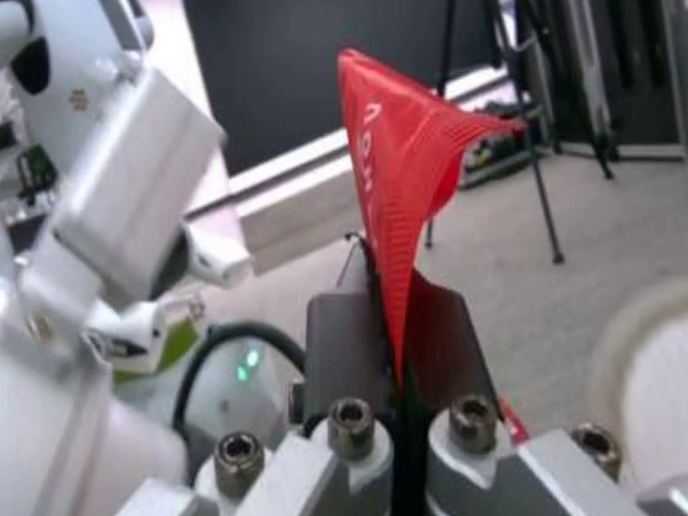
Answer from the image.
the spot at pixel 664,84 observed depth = 1.84 meters
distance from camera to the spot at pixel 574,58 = 2.33 meters
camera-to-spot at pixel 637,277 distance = 1.28 meters
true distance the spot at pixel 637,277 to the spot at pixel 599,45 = 1.10 meters
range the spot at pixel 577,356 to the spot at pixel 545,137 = 1.93 meters
